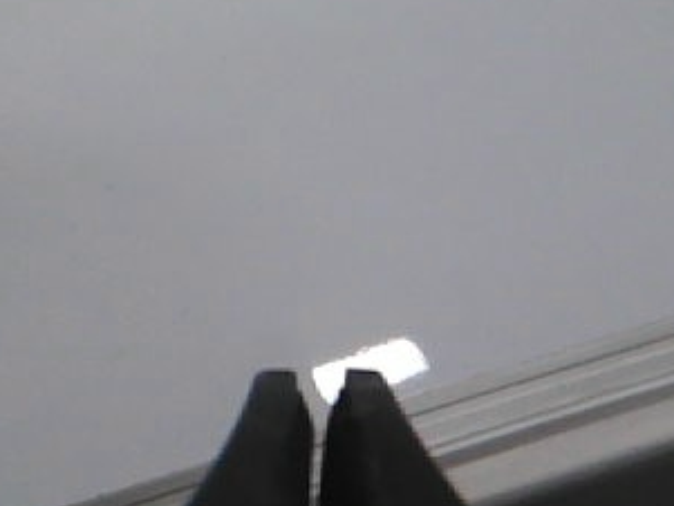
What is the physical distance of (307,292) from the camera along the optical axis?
172mm

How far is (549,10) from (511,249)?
0.041 meters

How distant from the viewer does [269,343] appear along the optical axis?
0.171 meters

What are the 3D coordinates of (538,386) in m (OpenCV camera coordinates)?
(0.031, 0.020, 0.174)

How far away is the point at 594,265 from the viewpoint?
17.6cm

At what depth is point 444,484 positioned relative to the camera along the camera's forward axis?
92mm

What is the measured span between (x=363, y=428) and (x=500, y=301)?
0.257 feet

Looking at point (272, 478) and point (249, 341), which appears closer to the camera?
point (272, 478)

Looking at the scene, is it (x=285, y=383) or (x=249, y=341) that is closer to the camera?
(x=285, y=383)

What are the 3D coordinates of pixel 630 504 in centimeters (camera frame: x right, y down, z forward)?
(4.5, 3.8, 17.6)

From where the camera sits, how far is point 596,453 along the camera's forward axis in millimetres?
171

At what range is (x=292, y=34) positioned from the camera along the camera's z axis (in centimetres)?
17.6

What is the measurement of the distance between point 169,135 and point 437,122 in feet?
0.141

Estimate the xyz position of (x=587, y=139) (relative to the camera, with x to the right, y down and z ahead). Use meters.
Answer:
(0.041, -0.018, 0.178)

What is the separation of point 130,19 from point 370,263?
0.054 metres

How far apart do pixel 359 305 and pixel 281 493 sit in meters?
0.085

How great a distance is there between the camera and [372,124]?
0.575 ft

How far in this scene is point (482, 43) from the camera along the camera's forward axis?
17.9 centimetres

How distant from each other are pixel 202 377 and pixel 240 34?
5.4 cm

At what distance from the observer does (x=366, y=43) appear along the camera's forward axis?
17.7cm

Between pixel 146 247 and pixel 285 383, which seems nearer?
pixel 285 383
